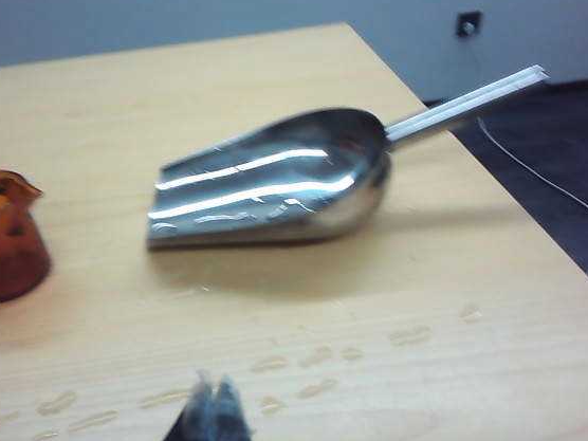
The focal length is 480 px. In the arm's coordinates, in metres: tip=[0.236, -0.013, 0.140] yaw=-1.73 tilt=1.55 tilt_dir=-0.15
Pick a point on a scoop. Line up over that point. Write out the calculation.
Scoop: pixel (277, 185)
Spot straight below the gripper: below the picture
Offset right in the picture: about 0.007 m
Offset up in the picture: about 0.229 m
Picture right, in the arm's axes = (cos(yaw), sin(yaw)) = (cos(-1.73), sin(-1.73)) = (-0.159, -0.987)
Picture up, in the arm's axes = (-sin(yaw), cos(yaw)) = (0.987, -0.159)
Move = offset right * picture right + offset up * picture up = 0.007 * (-0.159, -0.987) + 0.229 * (0.987, -0.159) = (0.225, -0.043) m
Goal = tip + move = (0.236, -0.013) + (0.225, -0.043) = (0.461, -0.056) m
Distance to move = sqrt(0.225^2 + (-0.043)^2) = 0.229 m
Lined up already (within 0.02 m)? 0.229 >= 0.02, so no
